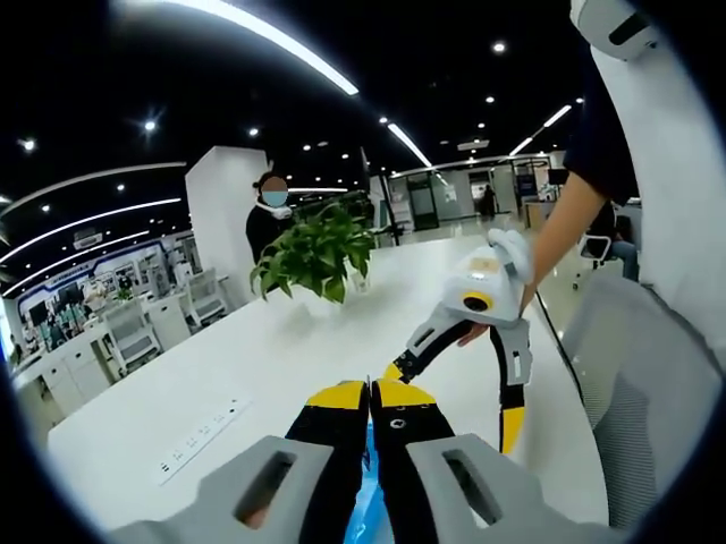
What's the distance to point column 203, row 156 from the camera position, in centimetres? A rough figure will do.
255 cm

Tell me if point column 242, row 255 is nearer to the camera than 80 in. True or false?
false

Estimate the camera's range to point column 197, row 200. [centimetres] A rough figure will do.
276 cm

